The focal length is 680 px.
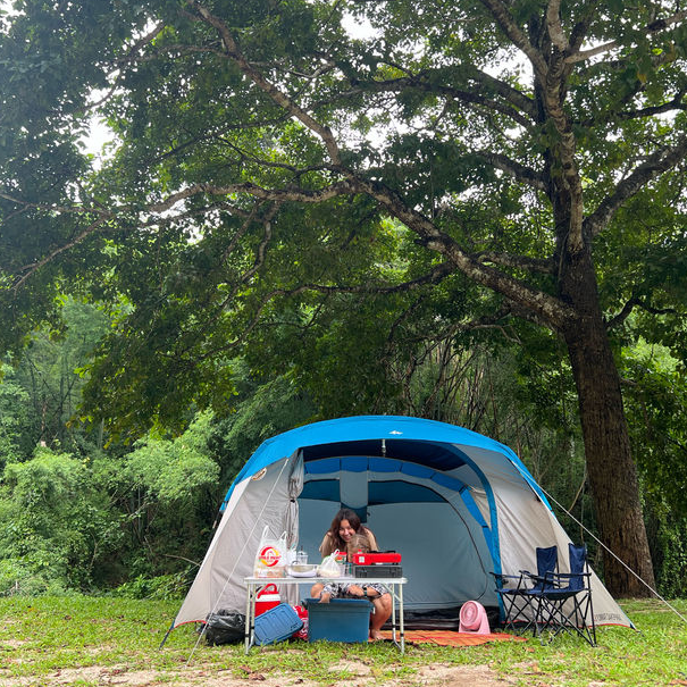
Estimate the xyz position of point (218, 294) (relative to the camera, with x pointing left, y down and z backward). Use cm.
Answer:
(145, -57, -793)

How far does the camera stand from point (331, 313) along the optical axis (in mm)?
8985

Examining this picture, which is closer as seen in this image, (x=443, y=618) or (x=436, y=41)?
(x=443, y=618)

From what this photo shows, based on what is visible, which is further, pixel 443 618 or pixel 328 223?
pixel 328 223

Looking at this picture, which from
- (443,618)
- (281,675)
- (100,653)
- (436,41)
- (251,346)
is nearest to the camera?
(281,675)

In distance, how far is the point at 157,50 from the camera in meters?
6.15

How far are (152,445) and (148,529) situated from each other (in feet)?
7.45

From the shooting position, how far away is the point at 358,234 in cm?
841

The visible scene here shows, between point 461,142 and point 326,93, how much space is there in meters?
1.70

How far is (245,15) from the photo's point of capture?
20.1 ft

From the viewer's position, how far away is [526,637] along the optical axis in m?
5.16

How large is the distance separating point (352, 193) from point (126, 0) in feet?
10.2

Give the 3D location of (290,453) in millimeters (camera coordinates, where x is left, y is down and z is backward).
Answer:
(417, 860, -5310)

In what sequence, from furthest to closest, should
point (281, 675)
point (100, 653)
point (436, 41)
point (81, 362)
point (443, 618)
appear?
point (81, 362) > point (436, 41) > point (443, 618) > point (100, 653) > point (281, 675)

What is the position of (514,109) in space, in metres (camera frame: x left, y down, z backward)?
(-2.01, -2.74, -8.00)

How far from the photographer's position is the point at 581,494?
1085cm

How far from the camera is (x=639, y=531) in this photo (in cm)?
657

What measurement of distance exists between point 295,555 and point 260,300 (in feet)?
12.9

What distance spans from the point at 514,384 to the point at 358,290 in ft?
10.8

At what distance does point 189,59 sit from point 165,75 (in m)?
0.29

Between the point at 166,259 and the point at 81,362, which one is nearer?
the point at 166,259

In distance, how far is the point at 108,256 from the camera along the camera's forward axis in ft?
25.9

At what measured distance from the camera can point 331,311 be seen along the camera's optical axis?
29.5ft
